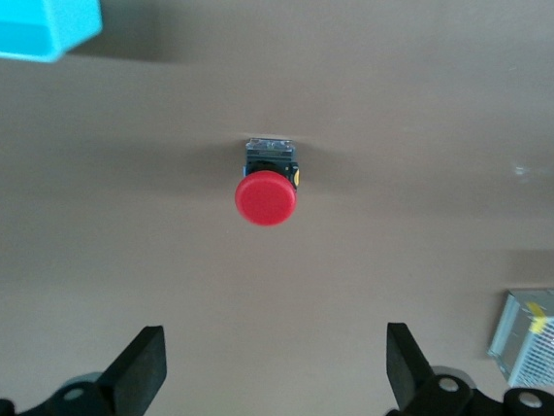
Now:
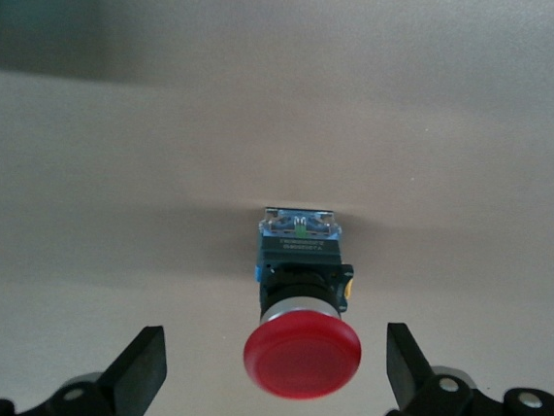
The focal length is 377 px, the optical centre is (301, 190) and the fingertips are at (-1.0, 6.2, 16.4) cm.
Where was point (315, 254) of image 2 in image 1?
[277, 157]
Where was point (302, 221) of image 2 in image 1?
[272, 144]
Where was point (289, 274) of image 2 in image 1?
[261, 164]
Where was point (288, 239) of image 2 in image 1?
[262, 150]
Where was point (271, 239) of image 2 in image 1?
[252, 150]
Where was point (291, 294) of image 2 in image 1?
[262, 170]
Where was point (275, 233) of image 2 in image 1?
[255, 148]
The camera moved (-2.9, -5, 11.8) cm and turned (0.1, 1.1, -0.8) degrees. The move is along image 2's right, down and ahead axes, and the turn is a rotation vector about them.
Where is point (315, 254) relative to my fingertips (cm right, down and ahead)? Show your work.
In image 1: (277, 157)
Lens distortion: small
Without the rotation = (277, 157) rotated by (-0.1, -1.1, 0.8) degrees = (270, 157)
Shift in y = 157 - 254 = -97 px
Pixels from centre = 157 - 190 = -33 px
Depth = (focal length · move down - pixels from centre · move ahead) / shift = (377 · (-5) - (-33) · 11.8) / (-97) = (-1885 - (-389.4)) / (-97) = -1495.6 / (-97) = 15.4 cm
Right of the camera = (x - centre x) · depth / focal length = (315 - 301) · 15.4 / 377 = 0.6 cm
Down from the camera = (y - centre y) · depth / focal length = (254 - 190) · 15.4 / 377 = 2.6 cm
Offset = (right, down, depth) - fingertips = (0.6, 2.6, 15.4) - (-1.0, 6.2, 16.4) = (1.6, -3.6, -1.0) cm
Between the fingers? no
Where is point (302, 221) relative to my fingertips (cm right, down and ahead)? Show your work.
In image 1: (272, 144)
Lens distortion: small
Without the rotation = (272, 144) rotated by (-0.1, -1.1, 0.8) degrees = (265, 144)
Shift in y = 144 - 221 = -77 px
Pixels from centre = 144 - 190 = -46 px
Depth = (focal length · move down - pixels from centre · move ahead) / shift = (377 · (-5) - (-46) · 11.8) / (-77) = (-1885 - (-542.8)) / (-77) = -1342.2 / (-77) = 17.4 cm
Right of the camera = (x - centre x) · depth / focal length = (302 - 301) · 17.4 / 377 = 0.0 cm
Down from the camera = (y - centre y) · depth / focal length = (221 - 190) · 17.4 / 377 = 1.4 cm
Offset = (right, down, depth) - fingertips = (0.0, 1.4, 17.4) - (-1.0, 6.2, 16.4) = (1.0, -4.8, 1.0) cm
Between the fingers? no
